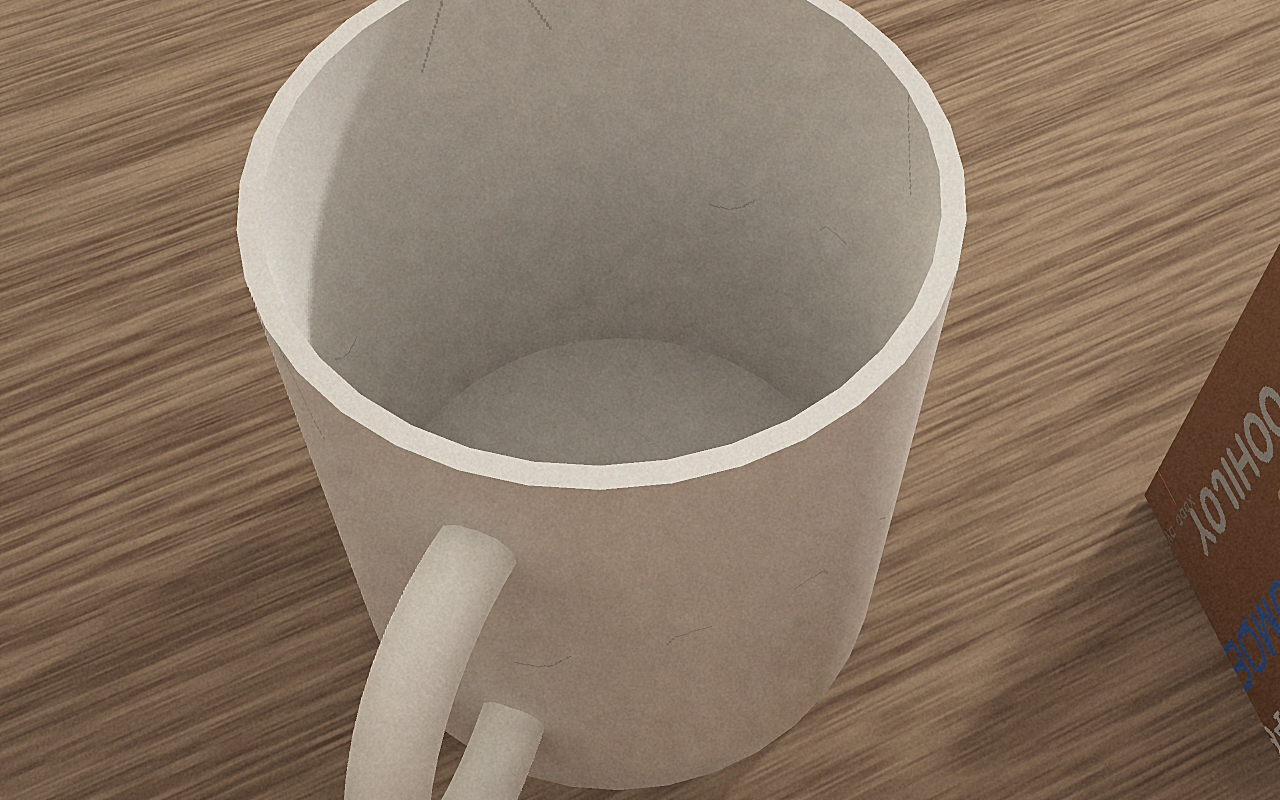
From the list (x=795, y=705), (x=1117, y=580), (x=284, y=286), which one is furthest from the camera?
(x=1117, y=580)

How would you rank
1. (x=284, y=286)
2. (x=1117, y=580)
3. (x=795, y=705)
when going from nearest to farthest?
(x=284, y=286) < (x=795, y=705) < (x=1117, y=580)

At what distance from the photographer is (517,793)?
215 millimetres

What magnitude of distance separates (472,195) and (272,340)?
0.241 ft

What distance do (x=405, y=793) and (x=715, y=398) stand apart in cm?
12.6

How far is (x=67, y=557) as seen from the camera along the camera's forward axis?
264 millimetres

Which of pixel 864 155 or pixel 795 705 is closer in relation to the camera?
pixel 864 155

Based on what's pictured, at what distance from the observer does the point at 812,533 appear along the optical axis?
186mm

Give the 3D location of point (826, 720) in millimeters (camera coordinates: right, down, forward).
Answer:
(31, 53, 246)

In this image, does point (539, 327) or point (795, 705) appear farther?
point (539, 327)

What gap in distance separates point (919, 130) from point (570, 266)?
88mm

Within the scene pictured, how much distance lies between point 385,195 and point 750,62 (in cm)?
5.8

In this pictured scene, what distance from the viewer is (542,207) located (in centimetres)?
25.0

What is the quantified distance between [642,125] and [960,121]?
0.358 feet

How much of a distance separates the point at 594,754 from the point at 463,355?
0.260ft

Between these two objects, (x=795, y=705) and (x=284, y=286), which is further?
(x=795, y=705)

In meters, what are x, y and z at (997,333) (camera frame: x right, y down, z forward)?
(0.069, -0.013, 0.289)

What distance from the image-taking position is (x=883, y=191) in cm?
21.0

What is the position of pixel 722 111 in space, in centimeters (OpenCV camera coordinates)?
(1.3, -4.4, 22.9)

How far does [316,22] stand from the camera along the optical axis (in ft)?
1.112

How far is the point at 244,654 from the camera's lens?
253 mm

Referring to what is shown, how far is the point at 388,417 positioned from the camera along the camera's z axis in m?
0.166

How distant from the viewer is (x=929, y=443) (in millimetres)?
275
